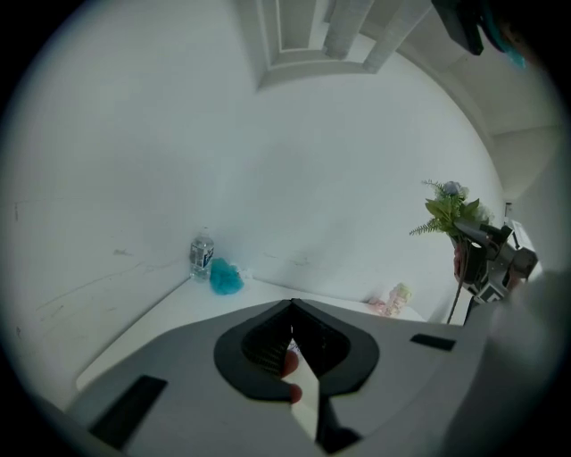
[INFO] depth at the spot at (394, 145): 47.8 cm
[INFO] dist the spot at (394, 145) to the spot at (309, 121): 42.3 cm
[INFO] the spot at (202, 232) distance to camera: 42.0 cm
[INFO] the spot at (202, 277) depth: 42.2 cm
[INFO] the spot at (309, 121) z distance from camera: 46.5 cm
